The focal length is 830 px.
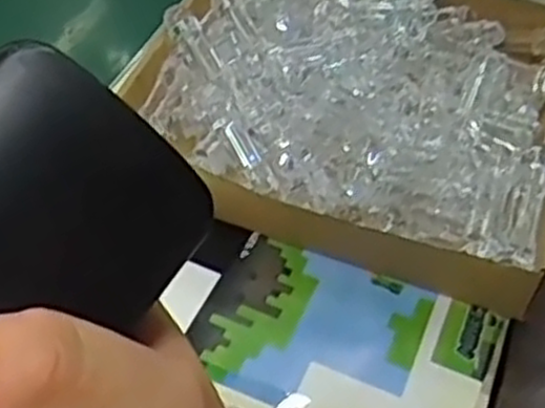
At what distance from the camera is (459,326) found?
0.533 meters

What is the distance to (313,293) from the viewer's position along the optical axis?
0.543 meters

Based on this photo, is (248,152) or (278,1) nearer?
(248,152)

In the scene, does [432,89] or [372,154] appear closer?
[372,154]

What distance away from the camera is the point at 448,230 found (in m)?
0.520

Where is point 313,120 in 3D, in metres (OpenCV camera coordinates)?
(0.027, -0.056, 0.546)

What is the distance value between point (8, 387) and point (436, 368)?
0.402 m

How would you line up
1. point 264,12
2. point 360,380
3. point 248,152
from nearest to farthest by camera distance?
point 360,380, point 248,152, point 264,12

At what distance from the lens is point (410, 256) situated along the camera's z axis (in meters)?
0.521

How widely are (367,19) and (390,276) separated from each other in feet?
0.671

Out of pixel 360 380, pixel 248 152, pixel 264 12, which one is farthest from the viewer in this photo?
pixel 264 12

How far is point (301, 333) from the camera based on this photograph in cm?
52.4

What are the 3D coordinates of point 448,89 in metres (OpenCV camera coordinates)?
(0.130, -0.085, 0.607)

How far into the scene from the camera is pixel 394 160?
20.77 inches

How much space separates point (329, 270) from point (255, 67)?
0.145 meters

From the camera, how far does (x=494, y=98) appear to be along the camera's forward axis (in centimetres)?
60.7

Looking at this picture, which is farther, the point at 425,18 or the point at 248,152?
the point at 425,18

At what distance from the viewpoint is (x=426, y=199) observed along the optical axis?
0.522 m

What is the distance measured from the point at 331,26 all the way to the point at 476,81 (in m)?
0.115

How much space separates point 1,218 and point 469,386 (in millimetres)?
405

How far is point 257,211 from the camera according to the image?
1.787 feet

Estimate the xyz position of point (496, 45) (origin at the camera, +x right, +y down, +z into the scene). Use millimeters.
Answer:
(182, -128, 663)

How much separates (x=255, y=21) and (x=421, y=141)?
18.1cm
